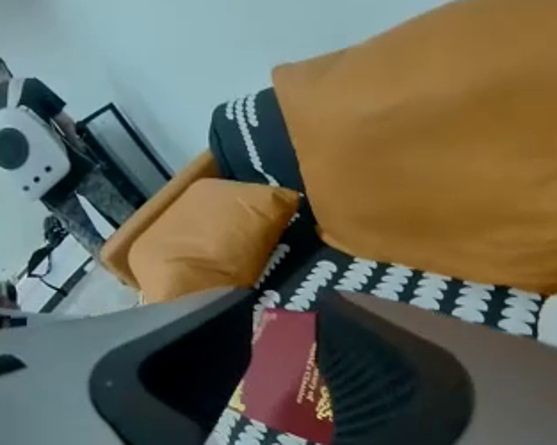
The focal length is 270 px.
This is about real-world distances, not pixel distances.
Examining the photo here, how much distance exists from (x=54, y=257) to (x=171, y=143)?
68.41 inches

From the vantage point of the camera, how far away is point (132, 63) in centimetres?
110.8

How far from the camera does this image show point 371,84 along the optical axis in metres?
0.286

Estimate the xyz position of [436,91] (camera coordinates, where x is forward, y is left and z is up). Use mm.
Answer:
(230, -168, 131)

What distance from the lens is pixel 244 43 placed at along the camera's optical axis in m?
0.589

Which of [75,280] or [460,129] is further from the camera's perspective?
[75,280]

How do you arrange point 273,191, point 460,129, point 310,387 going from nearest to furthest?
point 460,129 → point 310,387 → point 273,191

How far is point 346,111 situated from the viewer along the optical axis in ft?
1.056

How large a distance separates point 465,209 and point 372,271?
221 millimetres

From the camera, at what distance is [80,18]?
1.125m

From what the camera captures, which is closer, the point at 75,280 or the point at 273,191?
the point at 273,191

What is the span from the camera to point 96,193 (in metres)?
1.522

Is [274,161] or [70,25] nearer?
[274,161]

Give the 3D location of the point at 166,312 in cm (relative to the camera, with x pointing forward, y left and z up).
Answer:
(8.1, 3.4, -2.9)

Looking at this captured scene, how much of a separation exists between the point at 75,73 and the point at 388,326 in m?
2.868

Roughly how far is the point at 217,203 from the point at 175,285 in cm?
18.8

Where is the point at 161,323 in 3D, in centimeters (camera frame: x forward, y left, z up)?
(7.4, 3.3, -3.0)

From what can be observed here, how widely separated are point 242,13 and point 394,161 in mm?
524

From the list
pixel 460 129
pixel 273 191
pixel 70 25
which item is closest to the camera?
pixel 460 129

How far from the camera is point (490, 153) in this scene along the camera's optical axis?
8.67 inches

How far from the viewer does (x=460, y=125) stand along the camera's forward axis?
0.229 metres

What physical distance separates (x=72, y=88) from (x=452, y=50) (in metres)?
2.805

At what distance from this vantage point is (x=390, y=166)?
313 mm
